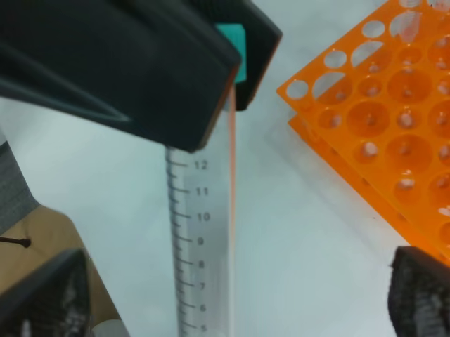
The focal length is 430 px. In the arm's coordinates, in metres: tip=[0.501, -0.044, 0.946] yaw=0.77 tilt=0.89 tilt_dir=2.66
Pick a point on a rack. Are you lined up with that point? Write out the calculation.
Rack: pixel (380, 92)
Spot straight below the gripper: (329, 330)
Error right in the picture ≈ 0.056 m
Error up in the picture ≈ 0.150 m
Picture right, in the arm's axes = (cos(yaw), sin(yaw)) = (cos(0.77), sin(0.77)) = (0.718, 0.696)
Picture up, in the arm's axes = (-sin(yaw), cos(yaw)) = (-0.696, 0.718)
Move = error right · picture right + error up · picture up = 0.056 · (0.718, 0.696) + 0.150 · (-0.696, 0.718) = (-0.064, 0.147) m
Goal = tip + move = (0.501, -0.044) + (-0.064, 0.147) = (0.437, 0.103) m
Distance to move = √((-0.064)² + 0.147²) = 0.160 m
Lined up (within 0.02 m)? 0.160 ≥ 0.02, so no
